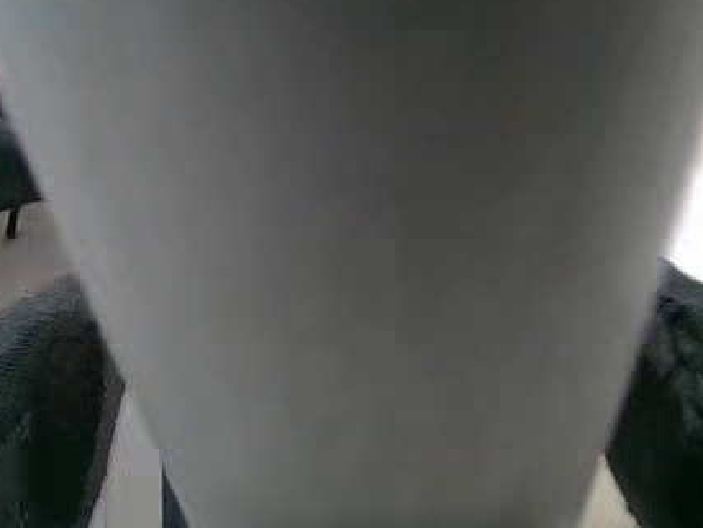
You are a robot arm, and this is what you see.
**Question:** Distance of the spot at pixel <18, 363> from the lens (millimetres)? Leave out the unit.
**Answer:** 65

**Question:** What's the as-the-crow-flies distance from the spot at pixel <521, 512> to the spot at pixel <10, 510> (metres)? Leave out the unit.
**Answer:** 0.049

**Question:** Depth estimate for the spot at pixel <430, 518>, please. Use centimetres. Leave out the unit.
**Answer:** 6.3

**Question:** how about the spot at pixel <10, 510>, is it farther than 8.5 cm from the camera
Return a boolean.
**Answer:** false

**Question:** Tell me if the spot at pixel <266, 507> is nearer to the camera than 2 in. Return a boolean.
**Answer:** false

